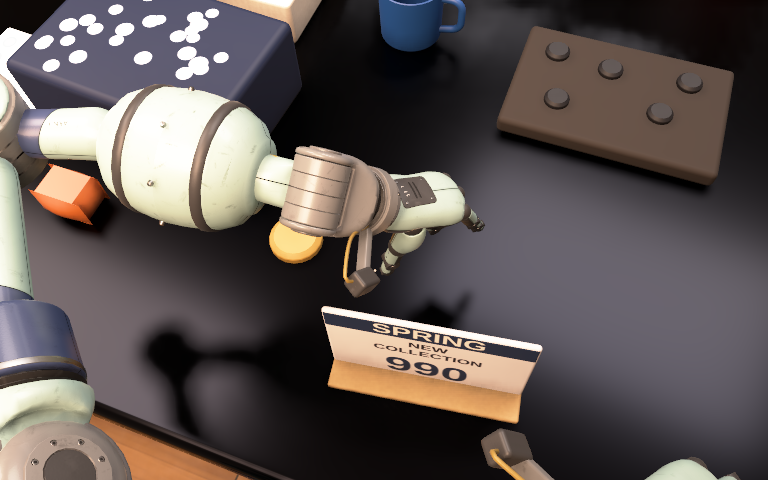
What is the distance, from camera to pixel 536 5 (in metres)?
1.095

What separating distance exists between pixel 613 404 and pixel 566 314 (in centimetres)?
11.8

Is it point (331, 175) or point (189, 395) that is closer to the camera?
point (331, 175)

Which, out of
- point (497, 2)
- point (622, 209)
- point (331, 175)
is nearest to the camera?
point (331, 175)

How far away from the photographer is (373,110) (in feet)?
3.262

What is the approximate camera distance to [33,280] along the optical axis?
0.869 m

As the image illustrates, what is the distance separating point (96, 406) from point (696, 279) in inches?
29.09

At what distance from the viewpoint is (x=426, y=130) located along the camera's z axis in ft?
3.191

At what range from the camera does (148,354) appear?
0.814 metres

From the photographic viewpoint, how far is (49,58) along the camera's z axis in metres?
0.886

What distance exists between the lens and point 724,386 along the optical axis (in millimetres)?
773

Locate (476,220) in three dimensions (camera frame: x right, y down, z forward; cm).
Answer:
(10.0, -2.1, 73.0)

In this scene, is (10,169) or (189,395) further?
(189,395)

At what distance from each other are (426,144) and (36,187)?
21.58 inches

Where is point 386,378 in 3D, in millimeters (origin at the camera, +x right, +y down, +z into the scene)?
(3, 160, 782)

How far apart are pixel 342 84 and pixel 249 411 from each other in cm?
50.5

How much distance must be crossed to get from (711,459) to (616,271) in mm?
239

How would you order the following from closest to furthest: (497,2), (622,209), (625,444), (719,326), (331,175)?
(331,175), (625,444), (719,326), (622,209), (497,2)

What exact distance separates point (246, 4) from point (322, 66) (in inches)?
5.73

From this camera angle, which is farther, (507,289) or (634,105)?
(634,105)

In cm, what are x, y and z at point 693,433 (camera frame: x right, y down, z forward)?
(34.2, 21.4, 74.8)

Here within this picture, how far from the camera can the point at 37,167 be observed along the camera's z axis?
0.635 meters

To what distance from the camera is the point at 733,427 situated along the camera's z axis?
750 millimetres
